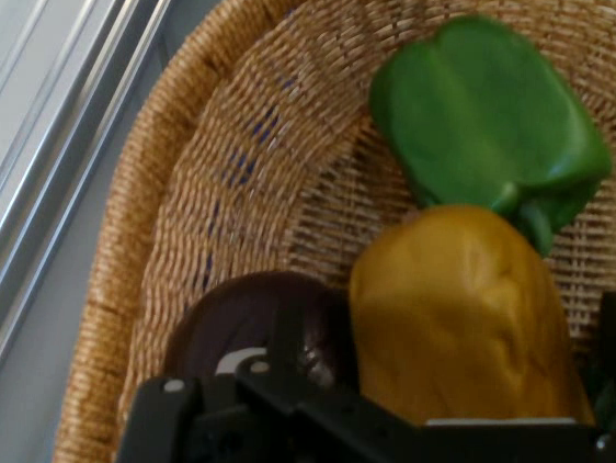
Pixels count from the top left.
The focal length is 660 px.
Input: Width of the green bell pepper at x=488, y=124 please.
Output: 9 cm
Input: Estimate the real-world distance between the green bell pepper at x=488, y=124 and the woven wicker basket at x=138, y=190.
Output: 13 cm
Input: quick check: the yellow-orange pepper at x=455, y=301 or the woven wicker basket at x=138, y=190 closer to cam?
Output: the yellow-orange pepper
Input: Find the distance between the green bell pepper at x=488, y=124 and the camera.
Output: 22 cm
